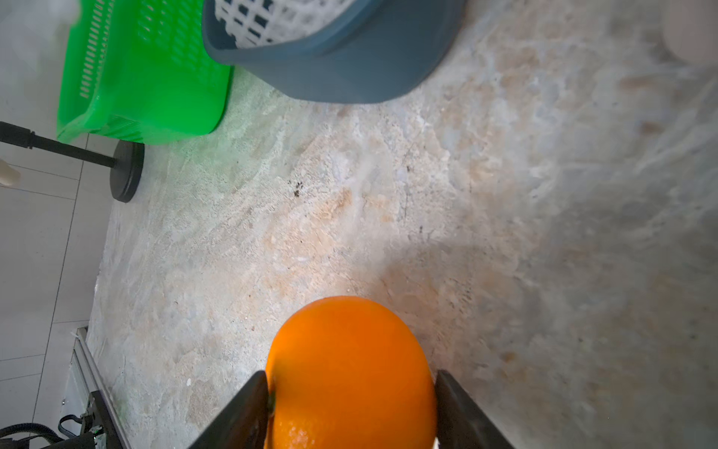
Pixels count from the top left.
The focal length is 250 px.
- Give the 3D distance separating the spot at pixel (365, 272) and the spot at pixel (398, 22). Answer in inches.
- 4.5in
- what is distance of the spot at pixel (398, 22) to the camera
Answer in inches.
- 4.0in
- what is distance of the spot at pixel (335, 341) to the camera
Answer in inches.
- 3.3in
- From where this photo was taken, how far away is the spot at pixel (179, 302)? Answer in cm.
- 29.2cm
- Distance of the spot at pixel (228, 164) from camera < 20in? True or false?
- true
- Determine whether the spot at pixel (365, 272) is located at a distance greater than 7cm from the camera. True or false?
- true
